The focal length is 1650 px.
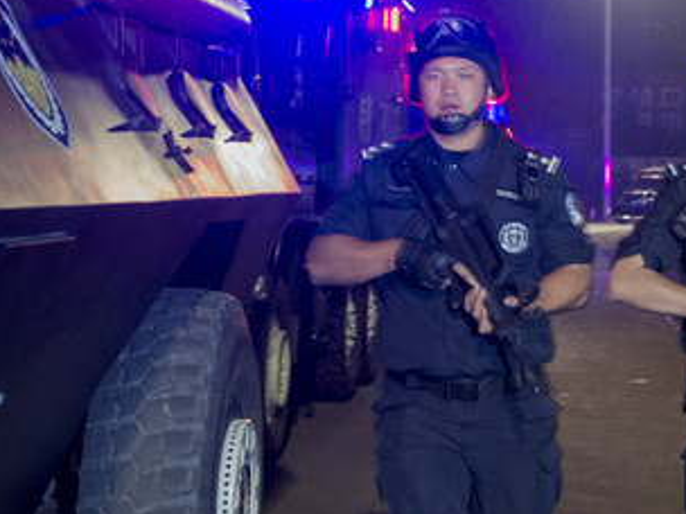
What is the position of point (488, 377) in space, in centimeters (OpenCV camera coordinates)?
(39, 32, 442)

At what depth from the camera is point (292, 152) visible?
878 centimetres

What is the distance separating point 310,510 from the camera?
7.76 meters

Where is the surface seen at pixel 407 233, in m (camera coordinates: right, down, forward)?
(0.18, -0.07, 4.57)

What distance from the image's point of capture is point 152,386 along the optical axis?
14.9 ft

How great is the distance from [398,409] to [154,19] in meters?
1.31

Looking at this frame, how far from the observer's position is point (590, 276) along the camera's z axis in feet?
15.5

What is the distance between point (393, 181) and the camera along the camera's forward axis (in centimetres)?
470

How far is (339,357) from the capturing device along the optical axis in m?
10.8

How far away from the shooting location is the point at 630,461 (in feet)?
30.1

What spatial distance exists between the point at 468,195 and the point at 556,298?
1.30 ft

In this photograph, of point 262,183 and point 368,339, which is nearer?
point 262,183

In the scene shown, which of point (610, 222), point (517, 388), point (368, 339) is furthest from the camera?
point (610, 222)

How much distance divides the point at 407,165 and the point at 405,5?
24.0 ft

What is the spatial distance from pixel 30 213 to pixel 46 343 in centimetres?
51

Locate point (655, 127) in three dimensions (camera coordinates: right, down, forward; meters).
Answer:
(11.94, -4.95, 62.88)

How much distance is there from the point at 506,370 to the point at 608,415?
6580 millimetres

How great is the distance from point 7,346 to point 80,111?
758mm

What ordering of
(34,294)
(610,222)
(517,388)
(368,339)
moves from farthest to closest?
(610,222) → (368,339) → (517,388) → (34,294)

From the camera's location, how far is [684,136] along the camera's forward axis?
6237 cm

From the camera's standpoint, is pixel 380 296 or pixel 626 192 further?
pixel 626 192

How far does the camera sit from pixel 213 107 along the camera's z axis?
18.2 ft

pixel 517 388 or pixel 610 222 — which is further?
pixel 610 222
